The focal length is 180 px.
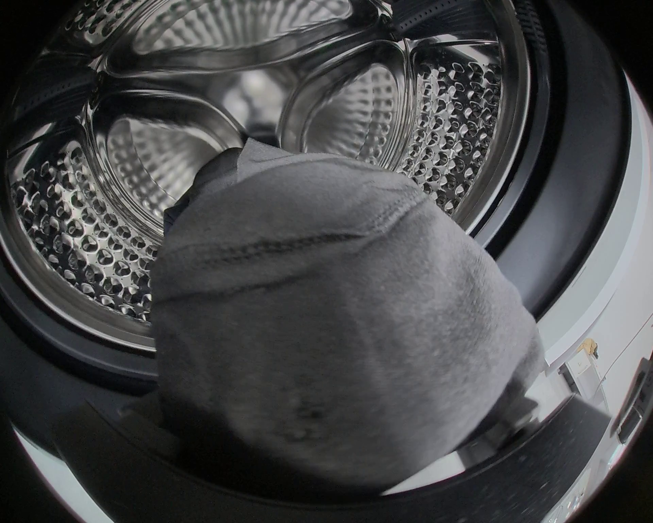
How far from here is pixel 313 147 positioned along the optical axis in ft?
0.692

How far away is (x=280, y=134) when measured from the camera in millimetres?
176

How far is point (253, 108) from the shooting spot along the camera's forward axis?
5.93 inches

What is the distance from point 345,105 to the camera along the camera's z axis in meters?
0.202

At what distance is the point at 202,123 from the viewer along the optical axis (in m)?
0.148

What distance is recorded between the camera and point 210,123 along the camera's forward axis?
15.0cm

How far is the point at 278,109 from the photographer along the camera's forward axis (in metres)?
0.158

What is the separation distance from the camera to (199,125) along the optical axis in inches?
5.89
